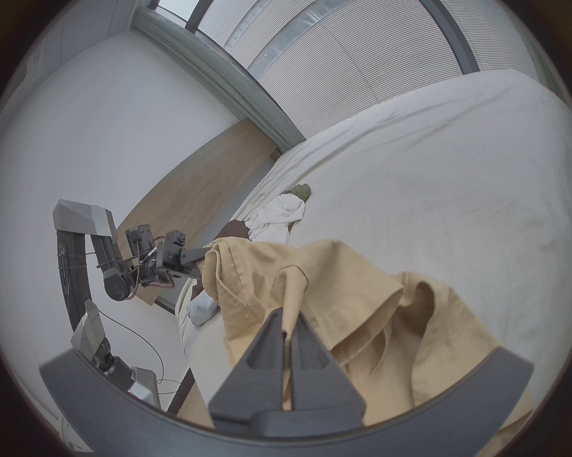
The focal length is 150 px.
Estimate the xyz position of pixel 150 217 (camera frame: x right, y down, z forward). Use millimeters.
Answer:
(-740, -65, 678)

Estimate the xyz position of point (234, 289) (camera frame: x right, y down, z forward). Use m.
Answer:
(-0.059, 0.070, 0.169)

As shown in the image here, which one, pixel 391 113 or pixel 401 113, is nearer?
pixel 401 113

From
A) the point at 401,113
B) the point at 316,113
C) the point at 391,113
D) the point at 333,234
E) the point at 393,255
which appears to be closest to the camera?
the point at 393,255

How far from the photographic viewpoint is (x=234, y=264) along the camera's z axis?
0.181 m

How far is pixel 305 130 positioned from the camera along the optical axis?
45.97 inches

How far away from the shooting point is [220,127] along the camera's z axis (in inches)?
42.05

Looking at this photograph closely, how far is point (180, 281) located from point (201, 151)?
842 mm

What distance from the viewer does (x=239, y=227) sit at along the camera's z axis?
578 millimetres

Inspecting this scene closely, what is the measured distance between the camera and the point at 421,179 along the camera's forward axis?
216 millimetres

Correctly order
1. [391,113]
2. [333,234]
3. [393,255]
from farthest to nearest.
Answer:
[391,113]
[333,234]
[393,255]

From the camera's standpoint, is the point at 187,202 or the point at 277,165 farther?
the point at 277,165

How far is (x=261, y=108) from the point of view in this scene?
3.354 feet

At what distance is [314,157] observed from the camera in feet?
2.218

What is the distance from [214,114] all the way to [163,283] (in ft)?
4.493

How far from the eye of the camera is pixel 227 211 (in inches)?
39.25

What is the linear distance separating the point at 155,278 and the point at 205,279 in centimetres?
14.6

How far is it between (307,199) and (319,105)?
3.295 ft

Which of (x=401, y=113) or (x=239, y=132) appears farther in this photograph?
(x=239, y=132)

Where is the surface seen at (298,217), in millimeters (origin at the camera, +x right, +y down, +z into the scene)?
(35, -31, 408)

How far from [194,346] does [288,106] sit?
154.9 cm

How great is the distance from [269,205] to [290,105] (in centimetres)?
108.7

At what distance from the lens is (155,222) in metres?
0.695
